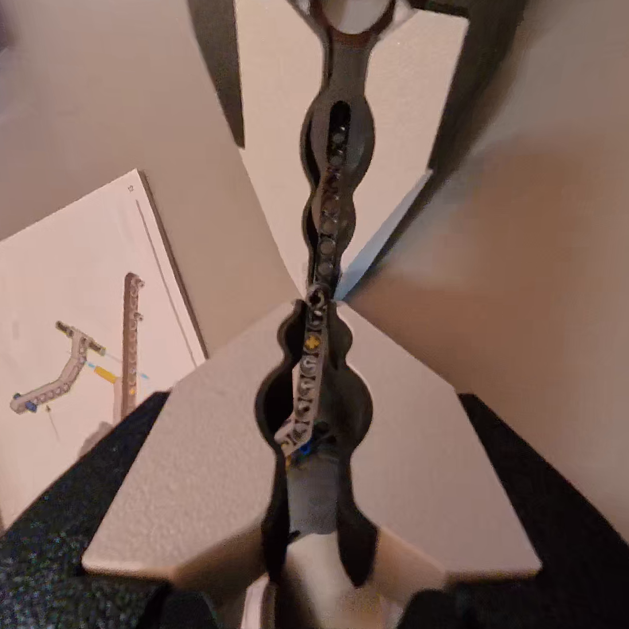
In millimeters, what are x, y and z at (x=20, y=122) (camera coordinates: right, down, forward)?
(-154, -98, 252)

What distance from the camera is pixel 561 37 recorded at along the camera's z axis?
0.200 m

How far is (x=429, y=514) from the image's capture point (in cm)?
6.9

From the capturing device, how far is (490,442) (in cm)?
8.3

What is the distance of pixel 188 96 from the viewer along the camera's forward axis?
0.767 feet

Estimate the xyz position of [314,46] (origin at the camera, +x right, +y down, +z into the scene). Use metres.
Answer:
(0.000, -0.075, 0.140)

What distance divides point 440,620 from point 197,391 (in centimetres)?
6.2

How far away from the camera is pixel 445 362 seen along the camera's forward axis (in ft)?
0.627

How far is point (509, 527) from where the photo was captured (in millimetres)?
67

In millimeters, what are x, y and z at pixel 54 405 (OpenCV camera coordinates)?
(-129, 47, 224)

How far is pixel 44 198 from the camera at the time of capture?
0.797 ft

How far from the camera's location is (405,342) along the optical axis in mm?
196

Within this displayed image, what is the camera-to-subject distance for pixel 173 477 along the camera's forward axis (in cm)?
7.5
